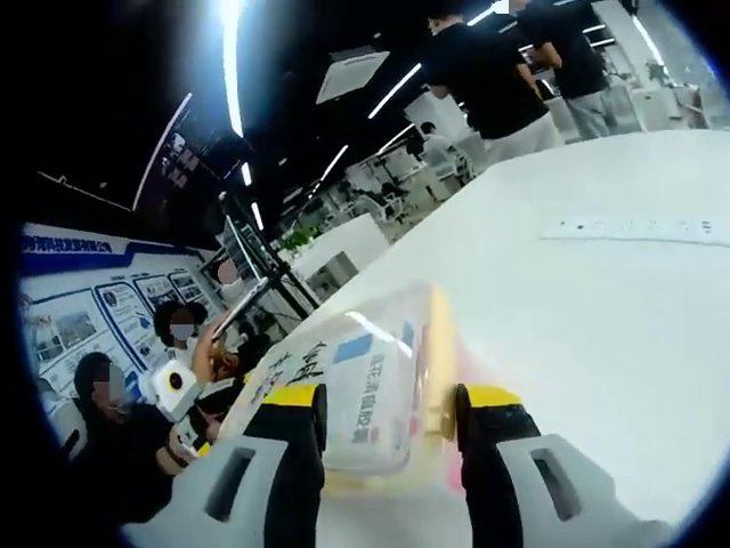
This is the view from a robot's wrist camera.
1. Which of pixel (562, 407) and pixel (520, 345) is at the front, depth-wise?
pixel (562, 407)
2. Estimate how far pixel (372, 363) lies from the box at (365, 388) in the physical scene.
19 mm
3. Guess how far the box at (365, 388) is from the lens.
129 mm
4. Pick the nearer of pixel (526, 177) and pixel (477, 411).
pixel (477, 411)
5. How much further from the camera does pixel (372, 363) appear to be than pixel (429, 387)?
37 mm
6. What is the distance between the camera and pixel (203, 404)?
230 mm
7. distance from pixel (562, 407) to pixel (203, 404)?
409 mm
